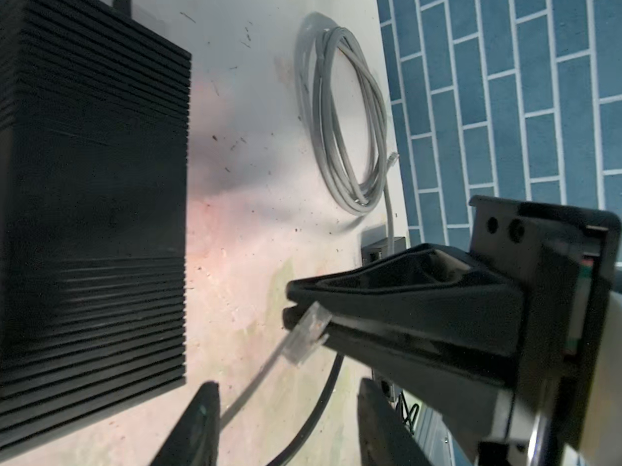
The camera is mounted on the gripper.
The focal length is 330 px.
If the end effector should aim straight at the switch at pixel (81, 207), what in-plane move is needed in inches?
Answer:
2.7 left, 1.3 up
Relative to my fingertips, how far to the side is the plug at pixel (307, 334) in inches?
Answer:
0.3 right
How far forward, along the gripper's axis, is the plug at pixel (307, 334) from the tips of the jaws in inches? Just the number.
Answer:
0.9
